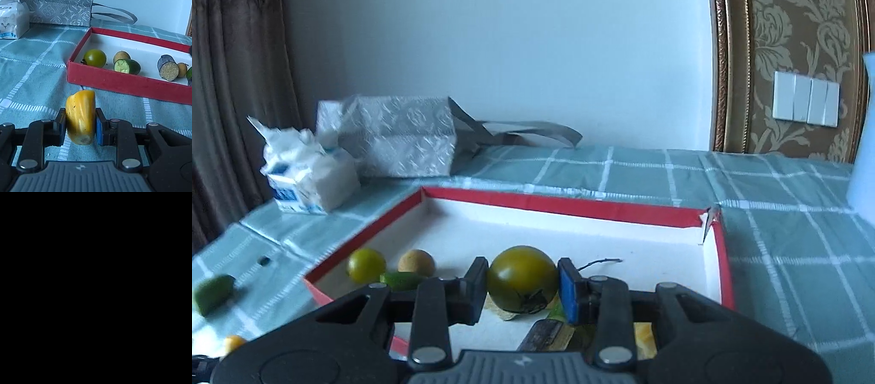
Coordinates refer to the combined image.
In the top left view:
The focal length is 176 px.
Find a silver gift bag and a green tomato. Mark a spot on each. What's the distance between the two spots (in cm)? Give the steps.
Silver gift bag: at (56, 4), depth ≈ 47.0 cm
Green tomato: at (95, 58), depth ≈ 26.8 cm
Offset across the image ≈ 18.9 cm
Depth offset = 47.0 − 26.8 = 20.2 cm
Total distance = √(offset across the image² + depth offset²) = √(18.9² + 20.2²) = 27.7 cm
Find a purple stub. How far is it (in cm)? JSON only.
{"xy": [167, 68], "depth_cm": 26.7}
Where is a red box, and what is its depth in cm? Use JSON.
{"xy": [152, 86], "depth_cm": 21.9}
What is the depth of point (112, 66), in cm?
30.2
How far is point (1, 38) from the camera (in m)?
0.379
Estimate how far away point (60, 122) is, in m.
0.112
